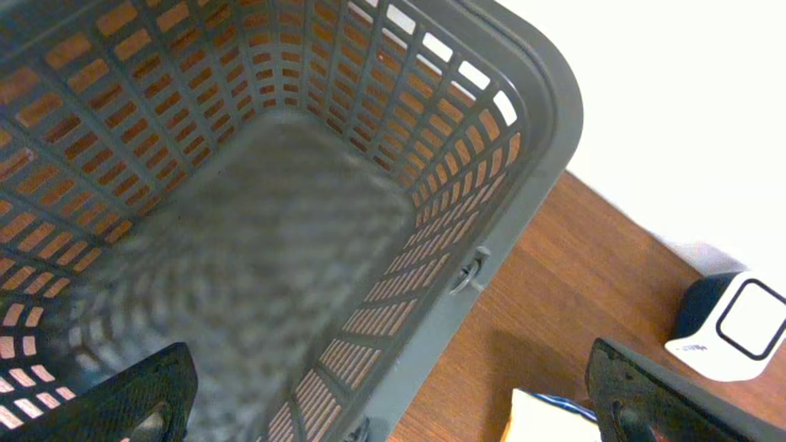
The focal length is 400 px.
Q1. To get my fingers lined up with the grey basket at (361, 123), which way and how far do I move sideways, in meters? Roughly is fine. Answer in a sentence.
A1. The left/right displacement of the grey basket at (361, 123) relative to the tool tip is 0.04 meters left.

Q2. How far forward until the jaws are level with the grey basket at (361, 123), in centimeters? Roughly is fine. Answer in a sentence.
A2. For the fingertips to be even with the grey basket at (361, 123), the arm must advance 38 centimeters.

